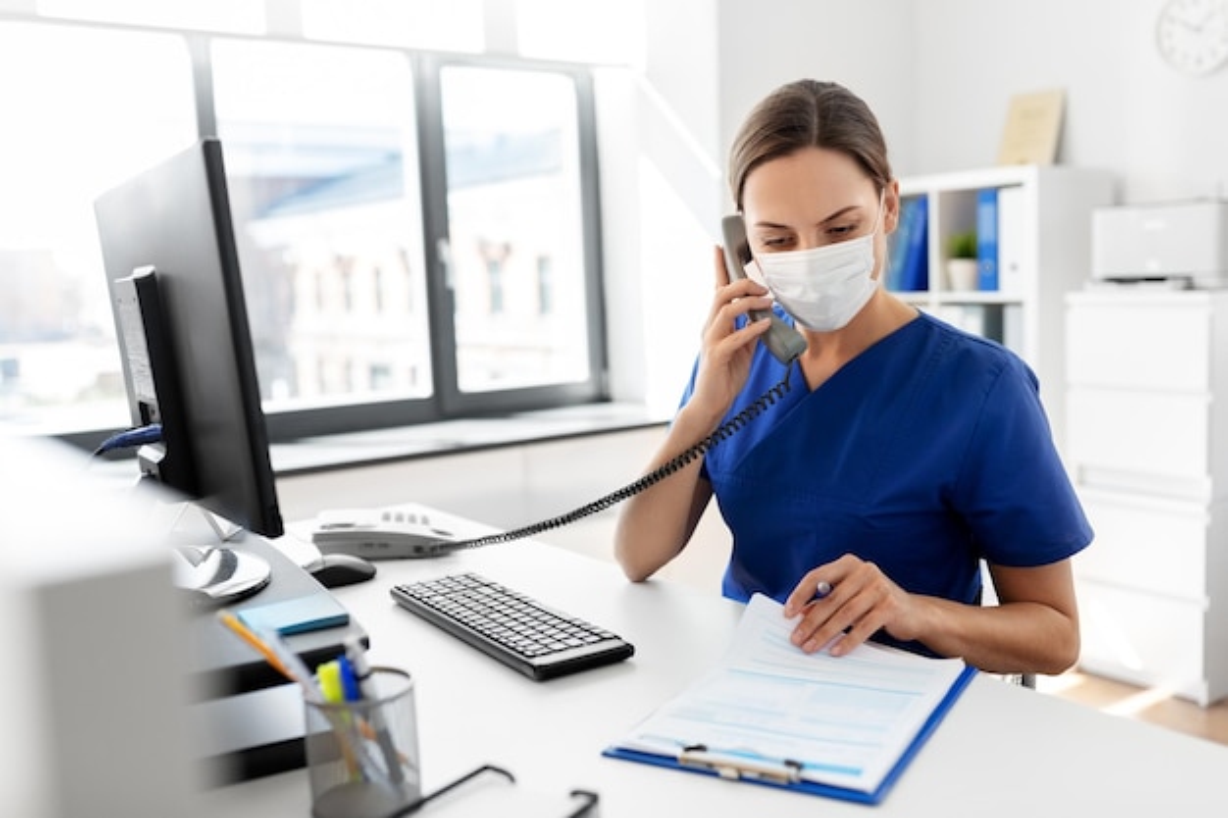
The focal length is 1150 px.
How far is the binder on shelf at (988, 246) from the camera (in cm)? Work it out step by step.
Edges: (987, 188), (987, 291)
Actual size across the view: about 29.7 cm
Size in pixels = 291 - 188 = 103 px
Distance from the camera = focal length * actual size / size in pixels = 1150 * 29.7 / 103 = 331.6 cm
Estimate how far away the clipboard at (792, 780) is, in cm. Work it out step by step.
Edges: (601, 754), (976, 672)
Actual size across the view: about 30.2 cm
Size in pixels = sqrt((976 - 601)^2 + (754 - 672)^2) = 384 px
Distance from the camera = focal length * actual size / size in pixels = 1150 * 30.2 / 384 = 90.4 cm
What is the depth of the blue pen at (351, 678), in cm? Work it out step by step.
Edges: (345, 655), (353, 702)
Actual size across the view: about 3.2 cm
Size in pixels = sqrt((353 - 345)^2 + (702 - 655)^2) = 48 px
Distance from the camera = focal length * actual size / size in pixels = 1150 * 3.2 / 48 = 76.7 cm
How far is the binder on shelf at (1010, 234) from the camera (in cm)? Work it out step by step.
Edges: (1012, 186), (1012, 294)
Actual size across the view: about 30.5 cm
Size in pixels = 294 - 186 = 108 px
Distance from the camera = focal length * actual size / size in pixels = 1150 * 30.5 / 108 = 324.8 cm
